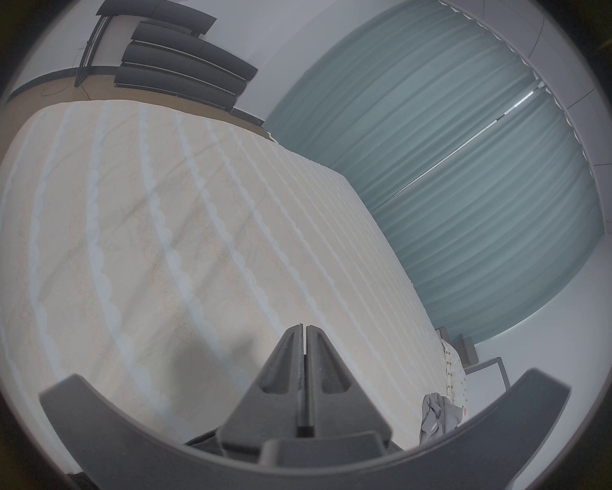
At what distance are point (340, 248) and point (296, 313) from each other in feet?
0.82

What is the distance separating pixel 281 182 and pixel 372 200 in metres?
1.15

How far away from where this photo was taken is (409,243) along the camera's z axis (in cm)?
125.4

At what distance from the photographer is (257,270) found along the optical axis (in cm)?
22.2

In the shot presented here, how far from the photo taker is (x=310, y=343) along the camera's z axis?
0.07 m

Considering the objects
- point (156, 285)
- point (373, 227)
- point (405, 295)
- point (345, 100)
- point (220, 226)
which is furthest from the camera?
point (345, 100)

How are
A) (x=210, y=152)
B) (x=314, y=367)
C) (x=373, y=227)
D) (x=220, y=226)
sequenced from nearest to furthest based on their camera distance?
1. (x=314, y=367)
2. (x=220, y=226)
3. (x=210, y=152)
4. (x=373, y=227)

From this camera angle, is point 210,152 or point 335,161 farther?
point 335,161

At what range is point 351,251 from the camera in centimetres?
48.1

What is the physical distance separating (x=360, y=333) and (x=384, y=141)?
4.831 feet

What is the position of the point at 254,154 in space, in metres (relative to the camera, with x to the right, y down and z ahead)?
(-0.130, -0.231, 0.381)

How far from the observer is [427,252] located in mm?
1198

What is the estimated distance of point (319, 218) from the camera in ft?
1.45

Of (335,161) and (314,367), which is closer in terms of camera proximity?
(314,367)

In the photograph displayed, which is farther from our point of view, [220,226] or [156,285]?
[220,226]

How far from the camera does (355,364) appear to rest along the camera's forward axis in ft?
0.83

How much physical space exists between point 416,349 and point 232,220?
2.437 feet

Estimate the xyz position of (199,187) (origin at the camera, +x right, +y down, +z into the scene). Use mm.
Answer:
(-162, -87, 217)

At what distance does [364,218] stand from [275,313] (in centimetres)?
76.2

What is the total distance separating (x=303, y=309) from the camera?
243 millimetres

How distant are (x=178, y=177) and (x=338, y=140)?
1.52m

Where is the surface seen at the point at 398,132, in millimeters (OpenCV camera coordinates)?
(773, -934, 1096)

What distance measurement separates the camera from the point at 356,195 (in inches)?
40.49
